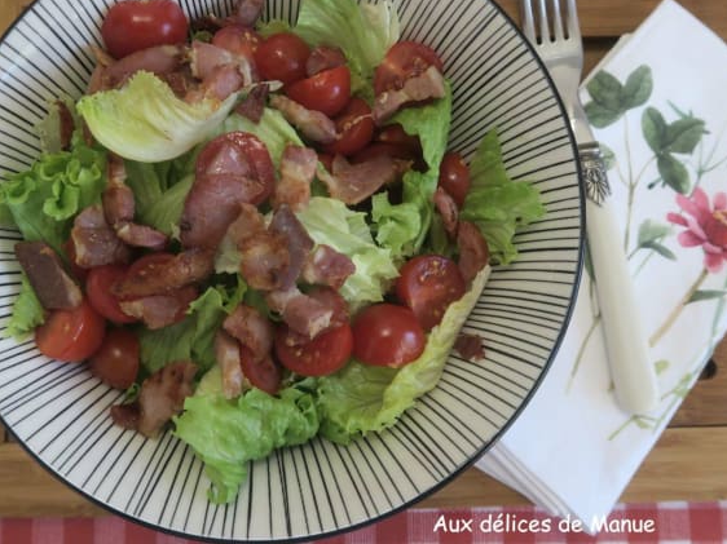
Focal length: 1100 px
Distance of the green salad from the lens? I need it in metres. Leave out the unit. 0.407
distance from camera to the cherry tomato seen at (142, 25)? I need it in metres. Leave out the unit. 0.434
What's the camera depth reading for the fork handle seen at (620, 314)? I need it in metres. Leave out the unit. 0.461
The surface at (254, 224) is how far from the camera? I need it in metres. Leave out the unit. 0.407
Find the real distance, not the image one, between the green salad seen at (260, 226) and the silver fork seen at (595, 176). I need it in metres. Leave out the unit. 0.147
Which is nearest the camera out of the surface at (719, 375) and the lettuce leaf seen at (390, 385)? lettuce leaf seen at (390, 385)
